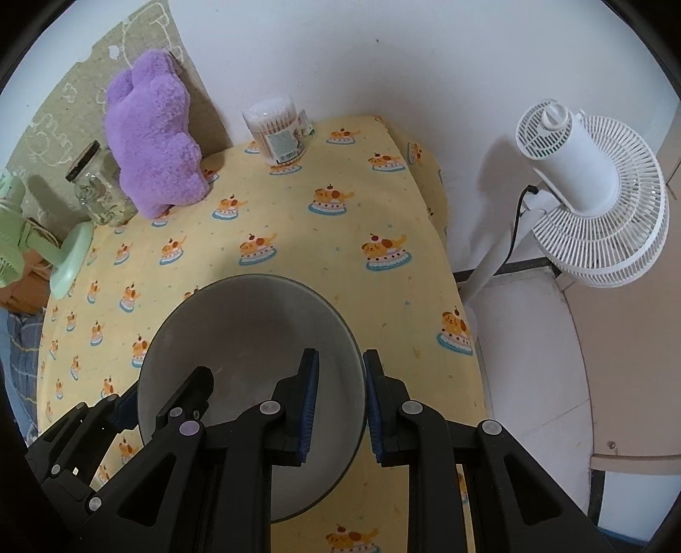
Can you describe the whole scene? A black gripper reaches over a table covered with a yellow cloth printed with cartoon animals, with a round grey bowl at its jaws. Near the wall behind are a purple plush toy, a glass jar and a clear tub that looks full of cotton swabs, with a light green object at the left edge. A white fan stands to the right of the table.
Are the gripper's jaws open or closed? Open
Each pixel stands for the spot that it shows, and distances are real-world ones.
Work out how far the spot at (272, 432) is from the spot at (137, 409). The real-world distance between the spot at (272, 432) and the spot at (137, 409) is approximately 9.8 cm.
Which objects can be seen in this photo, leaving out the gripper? Grey bowl, purple plush toy, glass jar, tub of cotton swabs, white fan, green object, patterned tablecloth
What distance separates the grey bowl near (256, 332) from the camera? Measured from the camera, the grey bowl near (256, 332) is 15.5 cm away.
